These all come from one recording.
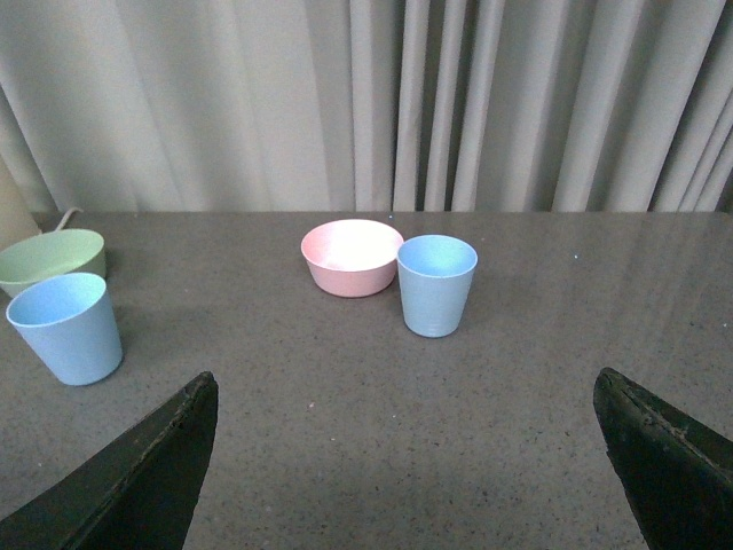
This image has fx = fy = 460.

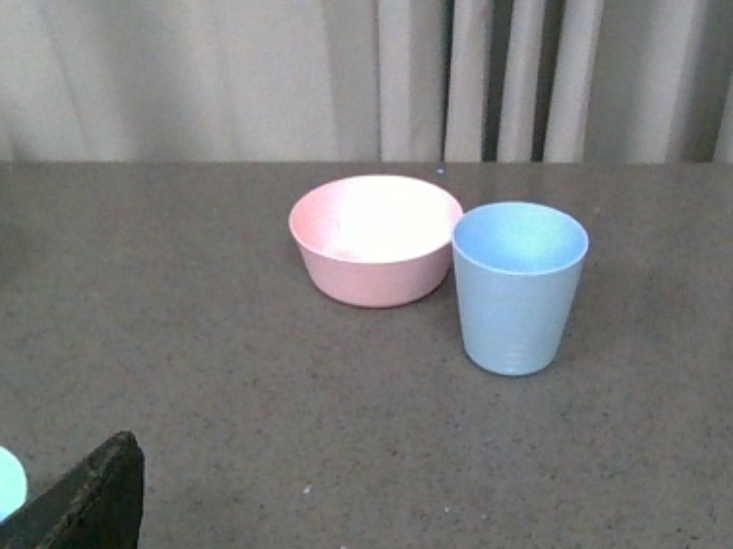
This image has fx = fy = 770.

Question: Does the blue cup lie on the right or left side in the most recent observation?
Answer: right

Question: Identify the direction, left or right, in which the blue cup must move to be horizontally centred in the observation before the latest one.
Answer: right

